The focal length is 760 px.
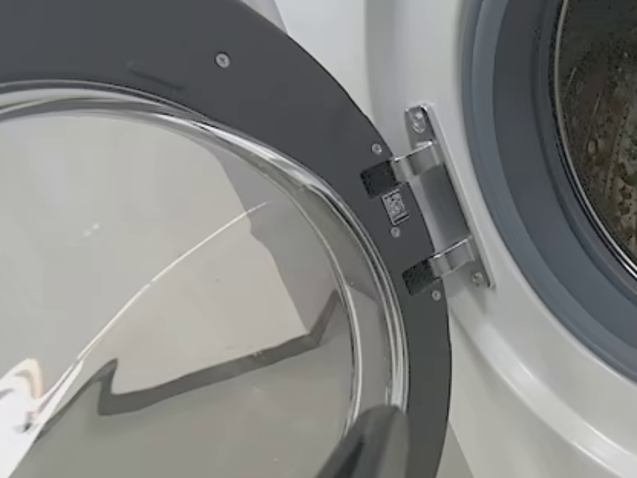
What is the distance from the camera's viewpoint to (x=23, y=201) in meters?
0.393

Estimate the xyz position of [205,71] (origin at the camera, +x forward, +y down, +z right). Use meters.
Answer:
(0.429, -0.087, -0.056)

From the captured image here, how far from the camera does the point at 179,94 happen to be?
42.4 cm

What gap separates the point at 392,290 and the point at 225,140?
0.435 ft

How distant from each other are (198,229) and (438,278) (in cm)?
16.4

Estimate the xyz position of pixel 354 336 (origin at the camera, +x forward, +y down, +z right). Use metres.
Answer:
(0.475, 0.061, 0.022)

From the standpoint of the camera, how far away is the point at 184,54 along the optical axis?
0.423 meters

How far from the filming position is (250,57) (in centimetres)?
44.2

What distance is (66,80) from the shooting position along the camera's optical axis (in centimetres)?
39.7

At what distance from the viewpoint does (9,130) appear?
0.388 metres

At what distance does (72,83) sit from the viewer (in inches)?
15.71

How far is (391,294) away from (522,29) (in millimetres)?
180

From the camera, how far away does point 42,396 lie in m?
0.389

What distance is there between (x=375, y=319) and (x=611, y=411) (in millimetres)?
171

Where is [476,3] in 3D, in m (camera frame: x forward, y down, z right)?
(0.419, -0.132, 0.088)

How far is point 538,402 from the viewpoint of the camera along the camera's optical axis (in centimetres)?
50.8

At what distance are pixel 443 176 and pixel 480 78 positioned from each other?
0.260 feet

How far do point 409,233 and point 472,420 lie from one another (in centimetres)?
19.6
